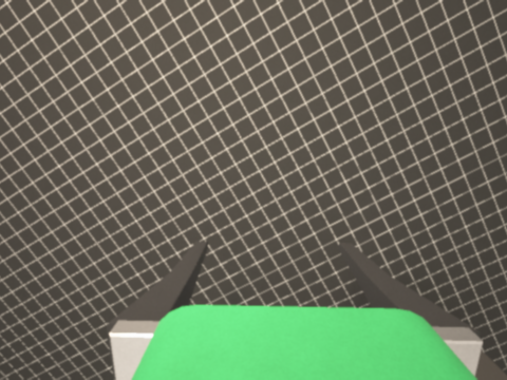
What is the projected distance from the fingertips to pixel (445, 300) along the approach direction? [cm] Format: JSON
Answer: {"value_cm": 4.4}
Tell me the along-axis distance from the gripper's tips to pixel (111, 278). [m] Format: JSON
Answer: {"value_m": 0.042}
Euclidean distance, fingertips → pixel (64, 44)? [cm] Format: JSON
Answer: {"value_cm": 17.8}
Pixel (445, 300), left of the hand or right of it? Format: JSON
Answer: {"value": "right"}
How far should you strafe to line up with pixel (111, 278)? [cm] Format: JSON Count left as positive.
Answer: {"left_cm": 11.9}
